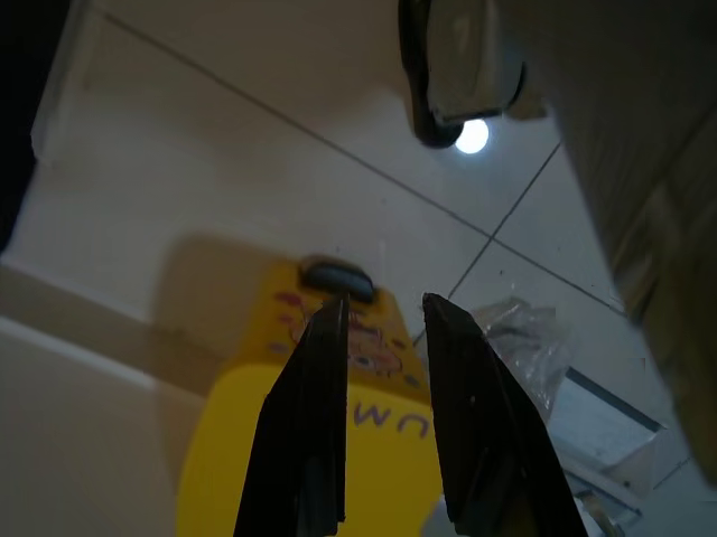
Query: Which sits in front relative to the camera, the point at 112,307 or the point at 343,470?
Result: The point at 343,470
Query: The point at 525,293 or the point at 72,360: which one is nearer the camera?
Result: The point at 72,360
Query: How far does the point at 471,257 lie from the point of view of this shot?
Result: 23.3 inches
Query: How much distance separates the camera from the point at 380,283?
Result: 23.1 inches
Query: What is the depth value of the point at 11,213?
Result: 19.5 inches
